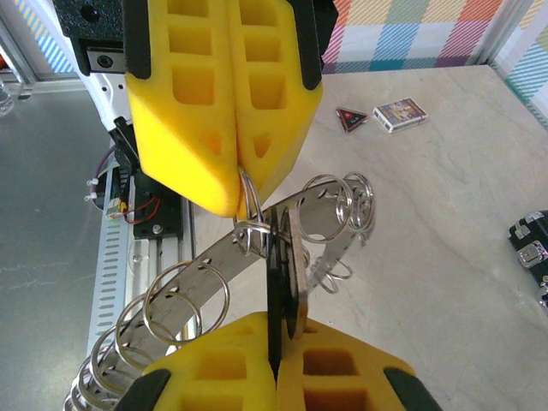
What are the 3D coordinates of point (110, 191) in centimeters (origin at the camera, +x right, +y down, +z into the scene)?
(-25.4, -2.4, 53.1)

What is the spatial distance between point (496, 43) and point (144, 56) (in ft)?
3.189

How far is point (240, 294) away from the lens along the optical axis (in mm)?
451

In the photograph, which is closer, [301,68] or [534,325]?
[301,68]

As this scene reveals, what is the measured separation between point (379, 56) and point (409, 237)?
487 millimetres

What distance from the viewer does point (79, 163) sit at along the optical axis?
1.827ft

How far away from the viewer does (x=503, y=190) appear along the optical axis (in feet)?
1.898

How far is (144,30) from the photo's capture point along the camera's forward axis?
8.0 centimetres

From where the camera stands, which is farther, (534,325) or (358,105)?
(358,105)

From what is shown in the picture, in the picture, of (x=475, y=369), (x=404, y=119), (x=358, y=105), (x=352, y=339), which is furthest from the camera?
(x=358, y=105)

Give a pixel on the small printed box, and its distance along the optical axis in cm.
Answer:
(400,114), 64.4 cm

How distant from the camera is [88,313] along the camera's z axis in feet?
1.395

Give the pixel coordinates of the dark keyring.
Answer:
[276, 282]

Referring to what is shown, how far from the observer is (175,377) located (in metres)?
0.062

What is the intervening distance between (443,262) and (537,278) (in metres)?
0.123

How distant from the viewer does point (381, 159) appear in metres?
0.603

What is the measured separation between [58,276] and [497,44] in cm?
101.0

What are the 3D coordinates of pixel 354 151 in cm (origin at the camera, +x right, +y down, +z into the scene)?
(15.2, -10.1, 61.0)

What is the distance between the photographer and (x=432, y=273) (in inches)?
19.05
